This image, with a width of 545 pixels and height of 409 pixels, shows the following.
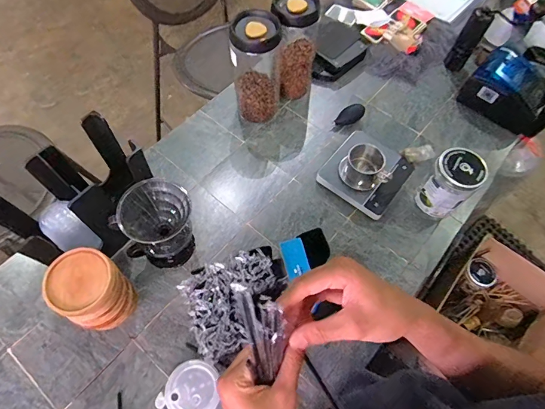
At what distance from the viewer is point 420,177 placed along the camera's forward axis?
812mm

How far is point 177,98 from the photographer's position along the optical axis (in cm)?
221.0

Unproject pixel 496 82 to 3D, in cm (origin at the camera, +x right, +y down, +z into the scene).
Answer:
(51.7, -28.2, 83.4)

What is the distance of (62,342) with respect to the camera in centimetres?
63.7

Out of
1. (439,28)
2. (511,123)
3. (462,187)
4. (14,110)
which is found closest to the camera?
(462,187)

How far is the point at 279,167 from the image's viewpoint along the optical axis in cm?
82.2

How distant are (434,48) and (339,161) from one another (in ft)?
1.66

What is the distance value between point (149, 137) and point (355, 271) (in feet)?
6.78

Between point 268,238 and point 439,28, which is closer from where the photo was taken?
point 268,238

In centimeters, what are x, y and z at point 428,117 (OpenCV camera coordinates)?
(39.0, -21.8, 90.5)

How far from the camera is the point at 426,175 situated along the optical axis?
2.562ft

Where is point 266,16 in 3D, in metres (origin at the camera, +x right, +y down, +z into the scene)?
(-0.011, -0.365, 0.702)

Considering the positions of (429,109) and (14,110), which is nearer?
(429,109)

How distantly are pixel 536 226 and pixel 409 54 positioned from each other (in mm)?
1481

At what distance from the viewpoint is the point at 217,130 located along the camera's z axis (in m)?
0.86

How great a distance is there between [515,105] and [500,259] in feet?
1.74

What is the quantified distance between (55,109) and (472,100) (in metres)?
2.35

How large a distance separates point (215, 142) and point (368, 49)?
48.4cm

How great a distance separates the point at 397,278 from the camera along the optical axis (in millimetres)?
709

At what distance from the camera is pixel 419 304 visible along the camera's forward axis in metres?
0.38

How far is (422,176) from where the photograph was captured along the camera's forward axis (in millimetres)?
810

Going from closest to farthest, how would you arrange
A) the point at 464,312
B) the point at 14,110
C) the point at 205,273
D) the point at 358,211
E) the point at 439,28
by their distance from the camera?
the point at 205,273, the point at 358,211, the point at 439,28, the point at 464,312, the point at 14,110
